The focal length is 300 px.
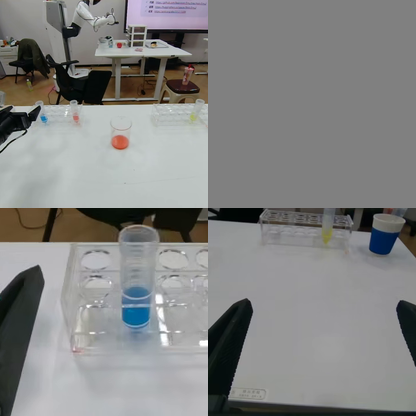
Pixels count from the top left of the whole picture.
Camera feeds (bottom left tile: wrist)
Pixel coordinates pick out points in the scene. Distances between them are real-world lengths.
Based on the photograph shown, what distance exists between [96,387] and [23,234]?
4.934ft

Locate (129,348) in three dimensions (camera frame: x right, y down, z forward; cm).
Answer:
(2.6, 3.6, 29.3)

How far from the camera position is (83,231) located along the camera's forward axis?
5.317 ft

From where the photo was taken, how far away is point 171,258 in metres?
0.281

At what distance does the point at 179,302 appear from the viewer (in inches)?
11.28

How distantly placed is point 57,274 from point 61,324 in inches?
3.07

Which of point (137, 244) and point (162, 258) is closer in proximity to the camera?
point (137, 244)

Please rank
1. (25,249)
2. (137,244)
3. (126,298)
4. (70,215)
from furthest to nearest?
(70,215) → (25,249) → (126,298) → (137,244)

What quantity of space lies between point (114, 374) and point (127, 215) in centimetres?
74.9

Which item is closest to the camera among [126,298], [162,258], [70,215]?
[126,298]

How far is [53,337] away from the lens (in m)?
0.307

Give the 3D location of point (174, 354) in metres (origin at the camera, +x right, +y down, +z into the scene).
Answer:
(0.069, 0.041, 0.286)

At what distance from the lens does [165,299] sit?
29.2 cm

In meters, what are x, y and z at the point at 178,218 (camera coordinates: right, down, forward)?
(0.238, -0.299, 0.910)

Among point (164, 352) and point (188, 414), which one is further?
point (164, 352)

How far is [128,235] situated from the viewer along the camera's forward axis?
220 mm

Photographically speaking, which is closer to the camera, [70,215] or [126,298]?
[126,298]

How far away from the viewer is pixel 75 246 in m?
0.287

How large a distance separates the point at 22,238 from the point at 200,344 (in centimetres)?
147.4

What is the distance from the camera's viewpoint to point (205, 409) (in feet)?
0.823

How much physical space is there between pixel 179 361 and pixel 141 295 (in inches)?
3.18

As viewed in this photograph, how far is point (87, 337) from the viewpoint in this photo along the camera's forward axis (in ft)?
0.991

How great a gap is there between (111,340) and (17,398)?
3.85 inches
